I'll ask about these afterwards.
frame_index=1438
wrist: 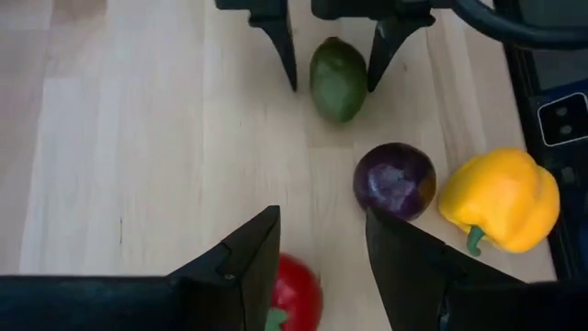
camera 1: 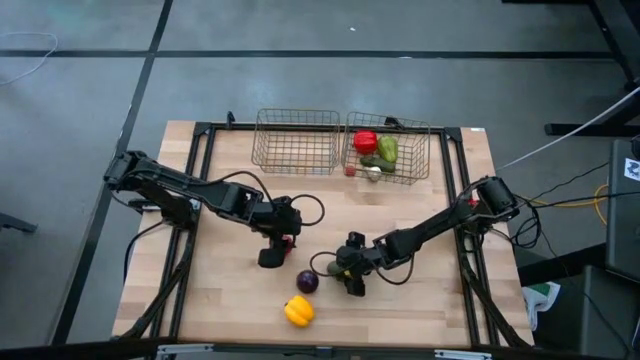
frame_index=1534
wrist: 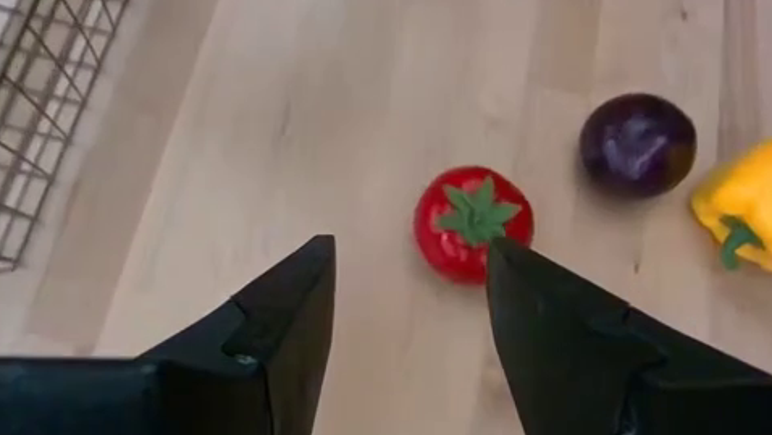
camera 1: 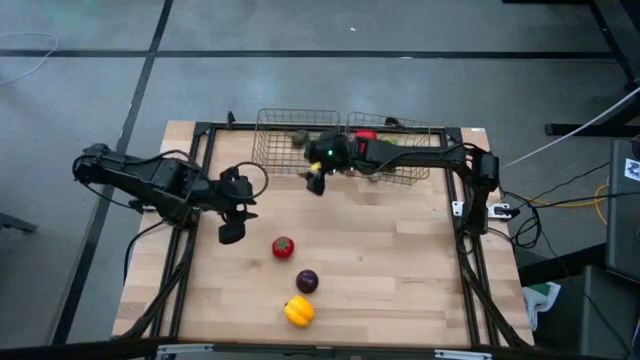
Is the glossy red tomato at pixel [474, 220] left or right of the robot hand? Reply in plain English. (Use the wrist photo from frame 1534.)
right
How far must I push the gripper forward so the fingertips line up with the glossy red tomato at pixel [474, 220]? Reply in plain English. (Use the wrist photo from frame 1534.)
Roughly 0.158 m.
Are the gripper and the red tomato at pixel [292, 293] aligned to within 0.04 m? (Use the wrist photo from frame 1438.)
no
